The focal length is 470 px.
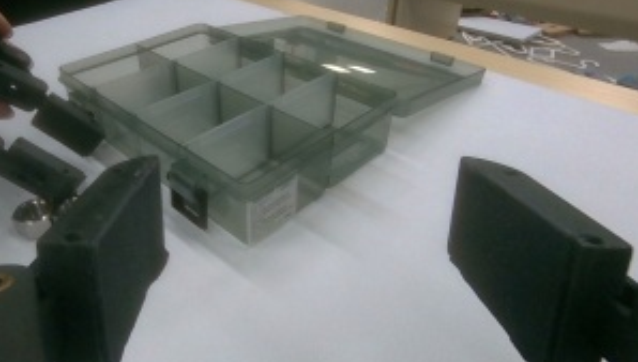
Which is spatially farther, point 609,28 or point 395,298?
point 609,28

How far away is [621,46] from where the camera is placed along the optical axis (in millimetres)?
2230

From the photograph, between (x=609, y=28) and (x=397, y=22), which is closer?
(x=609, y=28)

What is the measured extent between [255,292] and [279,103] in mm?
115

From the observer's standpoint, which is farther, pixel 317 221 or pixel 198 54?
pixel 198 54

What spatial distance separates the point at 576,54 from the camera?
6.997ft

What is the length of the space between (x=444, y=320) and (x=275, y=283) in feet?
0.249

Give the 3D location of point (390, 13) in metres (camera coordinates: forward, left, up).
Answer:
(1.808, -0.273, 0.647)

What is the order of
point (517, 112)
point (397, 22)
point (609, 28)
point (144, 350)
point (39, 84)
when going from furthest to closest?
1. point (397, 22)
2. point (609, 28)
3. point (517, 112)
4. point (39, 84)
5. point (144, 350)

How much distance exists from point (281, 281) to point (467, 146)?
0.552 ft

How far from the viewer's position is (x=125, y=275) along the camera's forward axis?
0.075 m

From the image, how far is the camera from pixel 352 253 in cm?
24.0

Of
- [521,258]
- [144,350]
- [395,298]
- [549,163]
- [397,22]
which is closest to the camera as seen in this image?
[521,258]

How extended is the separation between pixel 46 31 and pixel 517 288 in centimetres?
52.1

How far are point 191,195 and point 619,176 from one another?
257 millimetres

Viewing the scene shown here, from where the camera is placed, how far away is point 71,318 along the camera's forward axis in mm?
65

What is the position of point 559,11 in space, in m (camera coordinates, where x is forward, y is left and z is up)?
(1.509, -0.743, 0.529)

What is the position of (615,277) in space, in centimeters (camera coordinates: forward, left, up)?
(7.4, -4.3, -1.4)

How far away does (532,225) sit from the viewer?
8.2 cm

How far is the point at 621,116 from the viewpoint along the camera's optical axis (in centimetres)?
36.4

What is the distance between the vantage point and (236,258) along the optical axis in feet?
0.760

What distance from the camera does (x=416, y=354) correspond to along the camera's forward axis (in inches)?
7.80

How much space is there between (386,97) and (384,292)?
0.125 m
